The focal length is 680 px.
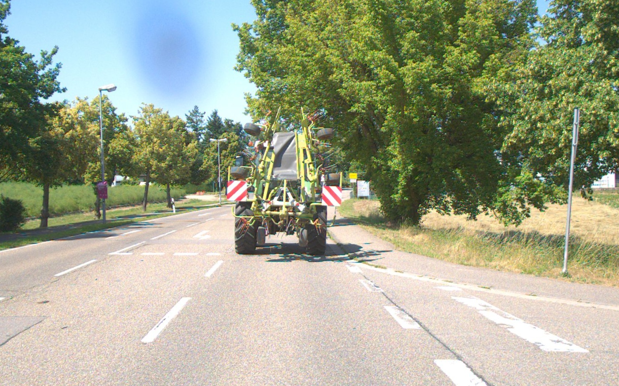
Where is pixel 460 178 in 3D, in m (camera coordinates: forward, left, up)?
(27.39, -6.04, 0.55)

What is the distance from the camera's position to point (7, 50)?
24.8 meters

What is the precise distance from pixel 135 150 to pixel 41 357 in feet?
175

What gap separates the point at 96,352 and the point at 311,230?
33.9ft

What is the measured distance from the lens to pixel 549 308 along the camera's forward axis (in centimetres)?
973

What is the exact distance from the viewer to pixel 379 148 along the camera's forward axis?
91.5 feet

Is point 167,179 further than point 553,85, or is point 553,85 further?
point 167,179

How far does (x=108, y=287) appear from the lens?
35.0 feet

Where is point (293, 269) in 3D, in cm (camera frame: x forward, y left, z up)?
(1327, 31, -144)

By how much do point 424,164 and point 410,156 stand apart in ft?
6.32

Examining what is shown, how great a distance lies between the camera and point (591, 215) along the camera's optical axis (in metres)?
53.3

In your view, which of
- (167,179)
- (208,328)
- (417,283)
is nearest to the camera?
(208,328)

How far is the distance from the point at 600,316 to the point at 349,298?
338 cm

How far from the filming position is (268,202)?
14964 millimetres

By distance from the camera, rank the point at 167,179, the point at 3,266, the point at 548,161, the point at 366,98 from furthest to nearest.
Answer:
the point at 167,179 > the point at 366,98 > the point at 548,161 > the point at 3,266

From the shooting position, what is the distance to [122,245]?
18.8 m

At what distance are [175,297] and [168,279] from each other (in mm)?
2178

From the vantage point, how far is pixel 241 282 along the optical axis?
11.4 meters

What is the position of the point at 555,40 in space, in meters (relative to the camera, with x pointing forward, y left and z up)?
(20.36, -7.31, 4.33)

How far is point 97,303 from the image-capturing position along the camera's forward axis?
362 inches

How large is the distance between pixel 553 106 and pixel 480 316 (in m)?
11.9

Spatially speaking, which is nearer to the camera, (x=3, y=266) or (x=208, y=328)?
(x=208, y=328)

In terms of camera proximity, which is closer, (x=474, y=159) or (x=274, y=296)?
(x=274, y=296)
